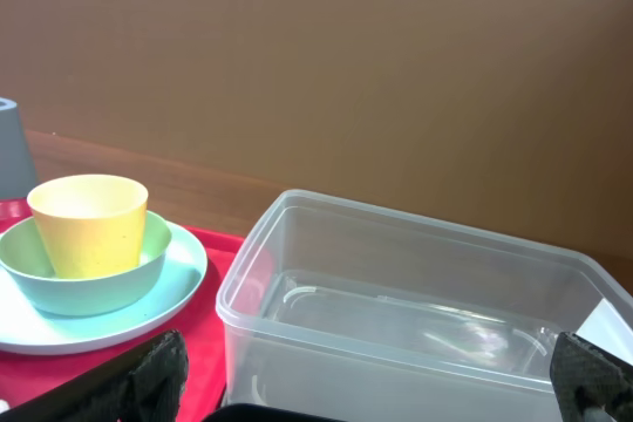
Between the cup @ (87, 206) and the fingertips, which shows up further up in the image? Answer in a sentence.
In the image, the cup @ (87, 206) appears further up.
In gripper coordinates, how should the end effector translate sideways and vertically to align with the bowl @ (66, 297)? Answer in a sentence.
Move 9 inches to the left and 4 inches down.
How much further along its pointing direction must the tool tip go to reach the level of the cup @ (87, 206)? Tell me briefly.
About 8 inches.
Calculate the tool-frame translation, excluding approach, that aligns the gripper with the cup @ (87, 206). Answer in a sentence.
Aligning the claw with the cup @ (87, 206) in the end effector's frame takes 9 inches to the left and 2 inches down.
